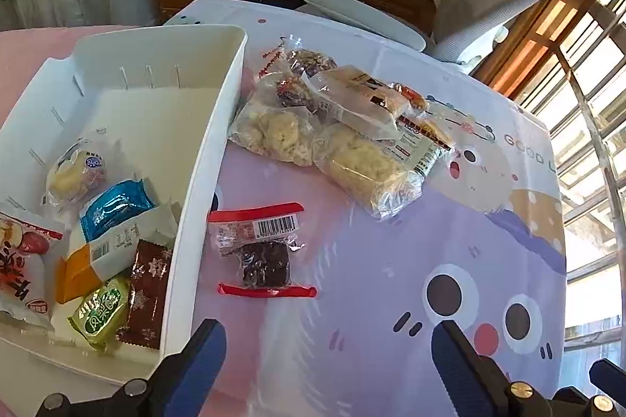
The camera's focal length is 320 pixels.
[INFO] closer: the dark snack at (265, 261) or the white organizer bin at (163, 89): dark snack
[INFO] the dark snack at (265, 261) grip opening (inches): 1.5
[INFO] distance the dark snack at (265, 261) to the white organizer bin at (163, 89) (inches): 10.0
